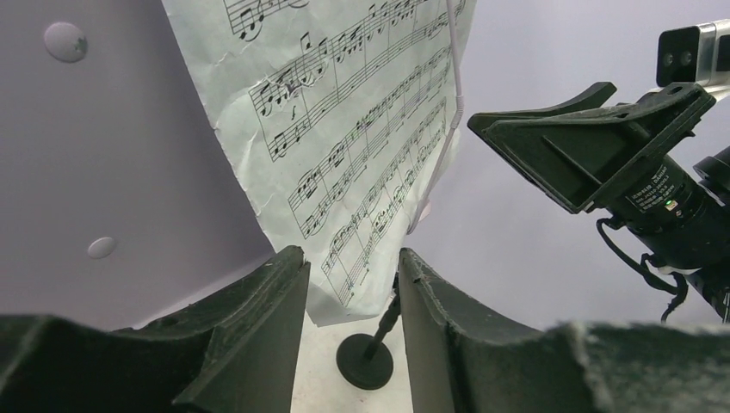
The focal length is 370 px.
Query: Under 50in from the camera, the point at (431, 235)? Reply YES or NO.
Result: YES
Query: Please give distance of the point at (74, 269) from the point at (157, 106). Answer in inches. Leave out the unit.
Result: 2.1
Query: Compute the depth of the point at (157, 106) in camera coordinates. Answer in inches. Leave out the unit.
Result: 4.2
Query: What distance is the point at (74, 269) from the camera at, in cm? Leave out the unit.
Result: 10.9
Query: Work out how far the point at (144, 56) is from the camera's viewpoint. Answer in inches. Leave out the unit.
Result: 3.8
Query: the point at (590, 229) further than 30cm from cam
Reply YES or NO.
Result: YES
